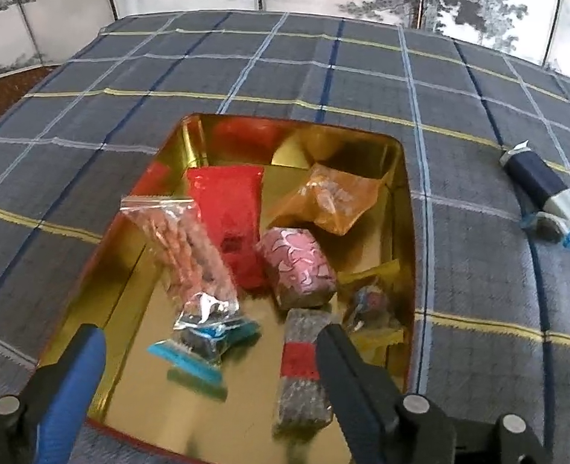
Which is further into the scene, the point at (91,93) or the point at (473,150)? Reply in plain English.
Out of the point at (91,93) and the point at (473,150), the one further from the camera is the point at (91,93).
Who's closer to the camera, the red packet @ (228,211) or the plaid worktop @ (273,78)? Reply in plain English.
Of the plaid worktop @ (273,78) and the red packet @ (228,211), the one nearer the lens is the red packet.
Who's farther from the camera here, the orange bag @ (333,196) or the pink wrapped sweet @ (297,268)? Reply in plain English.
From the camera's viewpoint, the farther of the orange bag @ (333,196) and the pink wrapped sweet @ (297,268) is the orange bag.
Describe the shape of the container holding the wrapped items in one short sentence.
It is rectangular with rounded corners.
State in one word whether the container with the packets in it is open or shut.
Open
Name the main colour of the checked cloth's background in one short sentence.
The cloth's background is dark grey.
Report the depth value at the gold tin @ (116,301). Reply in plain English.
In camera coordinates, the gold tin @ (116,301) has a depth of 22.2 cm.
